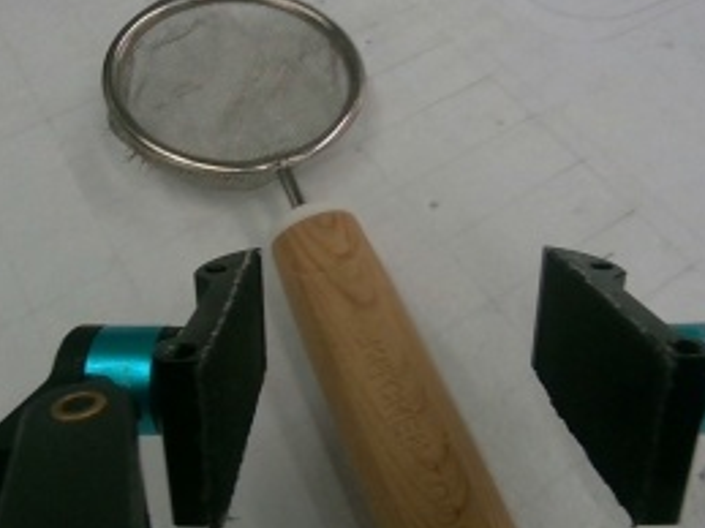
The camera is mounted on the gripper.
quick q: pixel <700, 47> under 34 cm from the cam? yes
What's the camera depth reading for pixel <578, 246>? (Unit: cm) about 15.0 cm
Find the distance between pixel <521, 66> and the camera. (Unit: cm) about 18.2 cm
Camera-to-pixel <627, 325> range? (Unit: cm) about 7.7 cm
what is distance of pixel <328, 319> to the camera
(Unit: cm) about 12.0 cm
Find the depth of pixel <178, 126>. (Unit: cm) about 17.1 cm
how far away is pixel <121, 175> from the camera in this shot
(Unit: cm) about 16.3 cm
